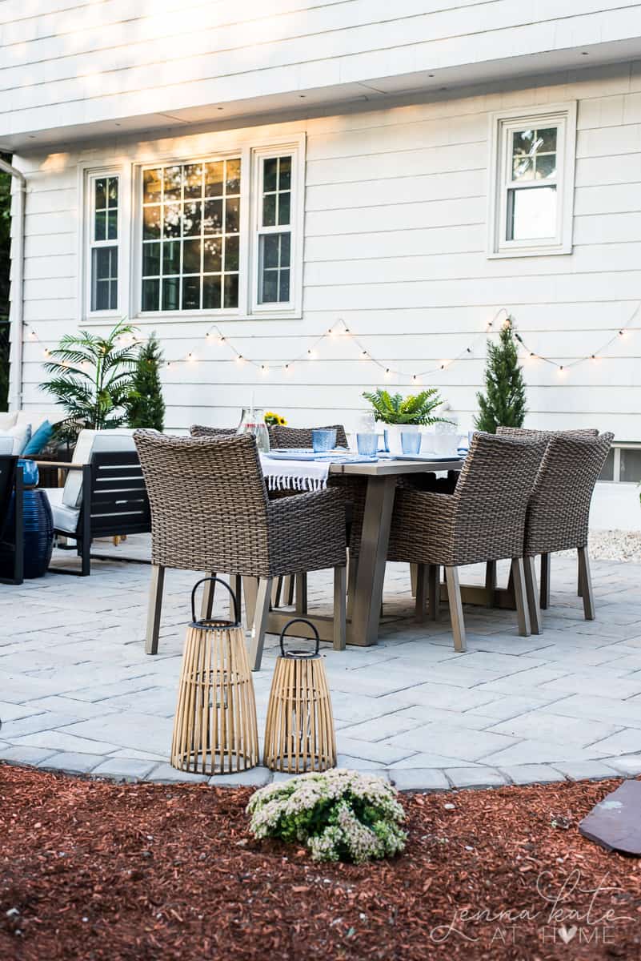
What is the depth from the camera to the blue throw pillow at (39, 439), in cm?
864.8
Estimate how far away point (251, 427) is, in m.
4.867
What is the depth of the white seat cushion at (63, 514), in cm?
665.2
